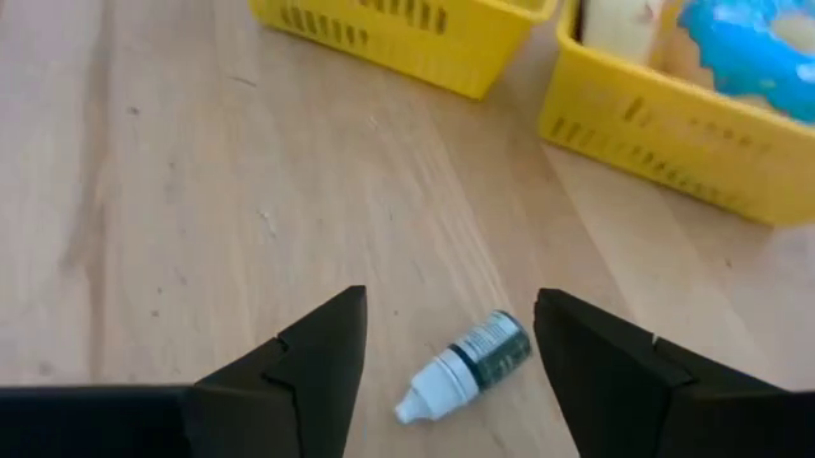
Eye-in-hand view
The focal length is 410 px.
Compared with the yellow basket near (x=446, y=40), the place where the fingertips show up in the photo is lower.
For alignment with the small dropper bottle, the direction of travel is right.
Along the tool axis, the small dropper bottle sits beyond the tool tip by 1.1 cm.
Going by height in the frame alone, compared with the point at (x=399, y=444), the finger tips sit higher.
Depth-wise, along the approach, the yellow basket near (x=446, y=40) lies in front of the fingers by 9.5 cm.
